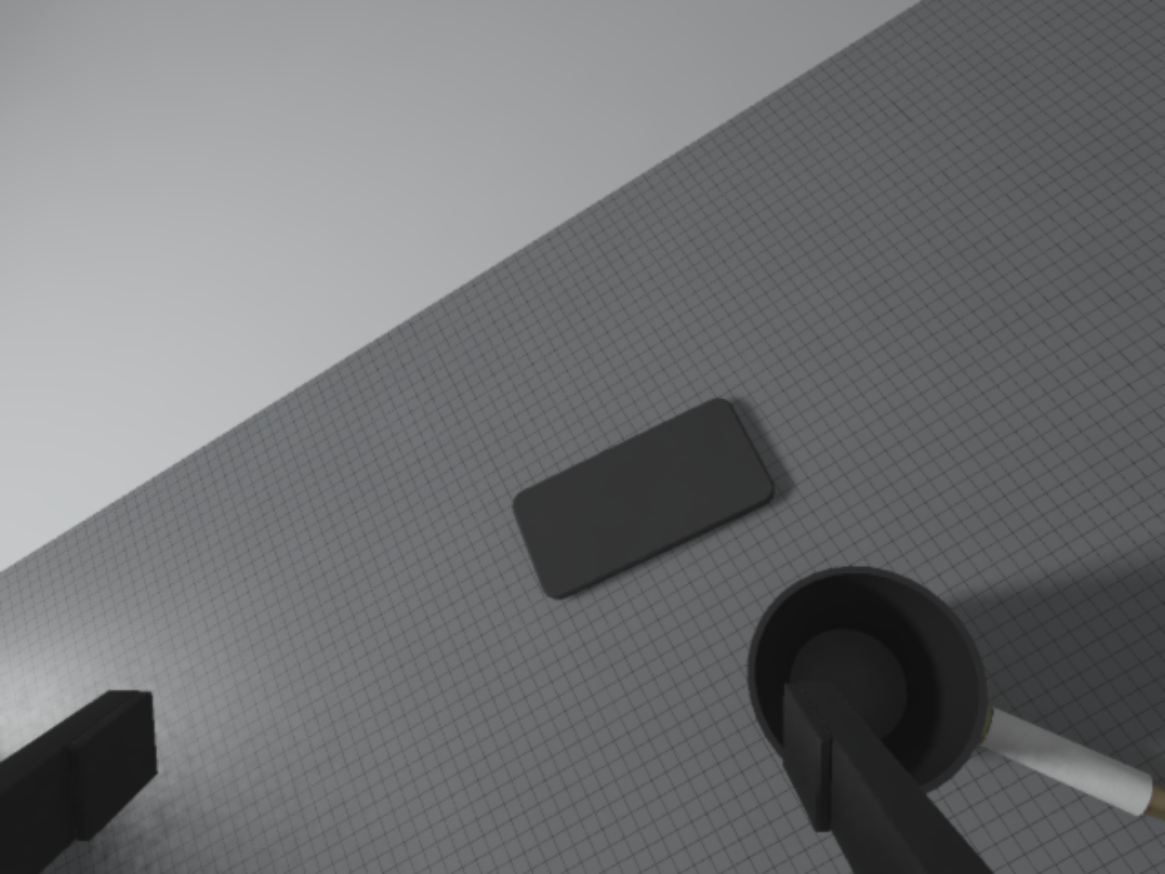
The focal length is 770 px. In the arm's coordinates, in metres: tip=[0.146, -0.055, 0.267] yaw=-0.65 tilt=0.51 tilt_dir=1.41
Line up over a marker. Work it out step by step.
Marker: at (1073, 763)
Spot straight below the gripper: (695, 715)
Gap right in the image ≈ 0.168 m
Gap up in the image ≈ -0.022 m
Image right, in the arm's axes = (cos(yaw), sin(yaw)) = (cos(-0.65), sin(-0.65)) = (0.796, -0.605)
Image up, in the arm's axes = (-sin(yaw), cos(yaw)) = (0.605, 0.796)
Move = gap right × image right + gap up × image up = 0.168 × (0.796, -0.605) + (-0.022) × (0.605, 0.796) = (0.120, -0.119) m
Goal = tip + move = (0.146, -0.055) + (0.120, -0.119) = (0.266, -0.174) m
Distance to move = √(0.120² + (-0.119)²) = 0.169 m
Lined up already (within 0.02 m)? 0.169 ≥ 0.02, so no
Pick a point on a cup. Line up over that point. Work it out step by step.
Cup: at (876, 665)
Spot straight below the gripper: (695, 715)
Gap right in the image ≈ 0.093 m
Gap up in the image ≈ 0.023 m
Image right, in the arm's axes = (cos(yaw), sin(yaw)) = (cos(-0.65), sin(-0.65)) = (0.796, -0.605)
Image up, in the arm's axes = (-sin(yaw), cos(yaw)) = (0.605, 0.796)
Move = gap right × image right + gap up × image up = 0.093 × (0.796, -0.605) + 0.023 × (0.605, 0.796) = (0.088, -0.038) m
Goal = tip + move = (0.146, -0.055) + (0.088, -0.038) = (0.234, -0.093) m
Distance to move = √(0.088² + (-0.038)²) = 0.096 m
Lined up already (within 0.02 m)? 0.096 ≥ 0.02, so no
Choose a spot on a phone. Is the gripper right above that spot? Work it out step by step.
Phone: at (641, 497)
Spot straight below the gripper: (695, 715)
Gap right in the image ≈ -0.023 m
Gap up in the image ≈ 0.118 m
Image right, in the arm's axes = (cos(yaw), sin(yaw)) = (cos(-0.65), sin(-0.65)) = (0.796, -0.605)
Image up, in the arm's axes = (-sin(yaw), cos(yaw)) = (0.605, 0.796)
Move = gap right × image right + gap up × image up = -0.023 × (0.796, -0.605) + 0.118 × (0.605, 0.796) = (0.053, 0.108) m
Goal = tip + move = (0.146, -0.055) + (0.053, 0.108) = (0.199, 0.053) m
Distance to move = √(0.053² + 0.108²) = 0.120 m
Lined up (within 0.02 m)? 0.120 ≥ 0.02, so no
